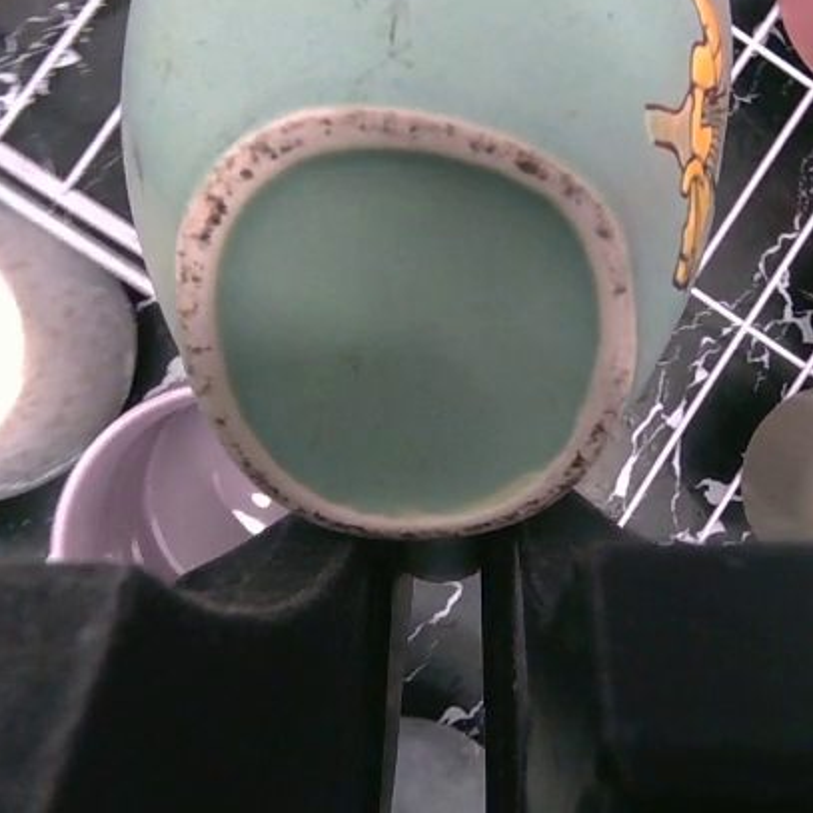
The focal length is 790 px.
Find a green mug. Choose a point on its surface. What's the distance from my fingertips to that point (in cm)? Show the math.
Where the fingertips would meet: at (454, 429), depth: about 14.9 cm
Green mug: at (426, 82), depth: about 6.4 cm
Ahead = object depth - fingertip depth = 6.4 - 14.9 = -8.5 cm
Right of the fingertips: about 0.2 cm
Down from the fingertips: about -3.8 cm
Distance = sqrt(ahead^2 + right^2 + down^2) = sqrt((-8.5)^2 + 0.2^2 + (-3.8)^2) = 9.3 cm
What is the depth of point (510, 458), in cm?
7.8
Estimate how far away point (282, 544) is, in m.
0.083
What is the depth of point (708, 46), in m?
0.083
